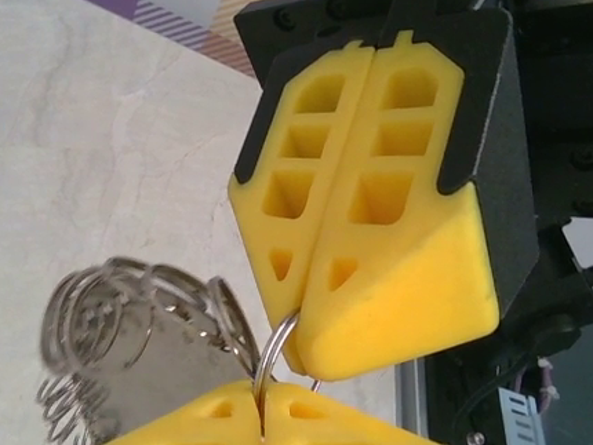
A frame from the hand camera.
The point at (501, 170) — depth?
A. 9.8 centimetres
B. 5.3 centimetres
A
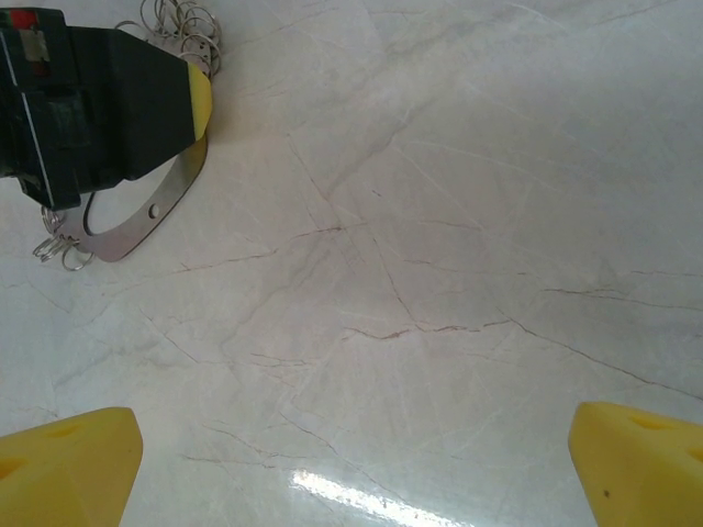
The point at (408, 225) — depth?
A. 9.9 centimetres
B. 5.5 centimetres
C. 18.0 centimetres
C
